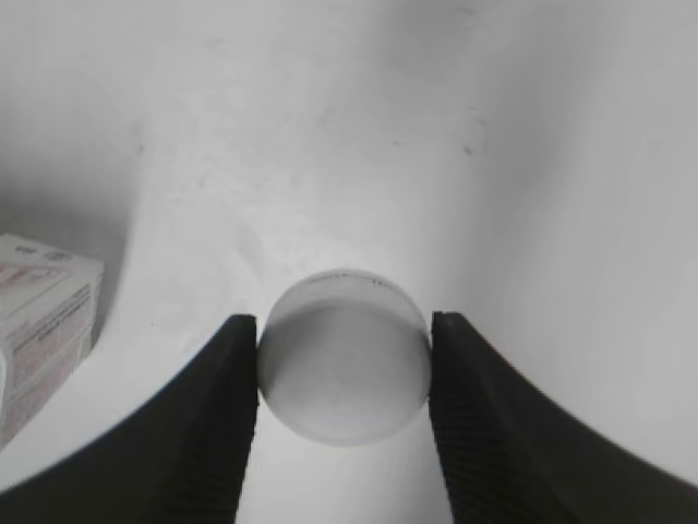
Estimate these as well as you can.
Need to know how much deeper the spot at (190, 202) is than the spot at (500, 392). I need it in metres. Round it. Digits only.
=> 0.18
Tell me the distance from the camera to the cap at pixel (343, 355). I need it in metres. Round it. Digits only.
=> 0.12
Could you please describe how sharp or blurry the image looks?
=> Rather soft and slightly blurry
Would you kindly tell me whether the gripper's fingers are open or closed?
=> Partly open, around a round object
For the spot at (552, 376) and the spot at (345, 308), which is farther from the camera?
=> spot at (552, 376)
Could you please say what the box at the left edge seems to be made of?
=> It seems to be made of thin printed cardboard.
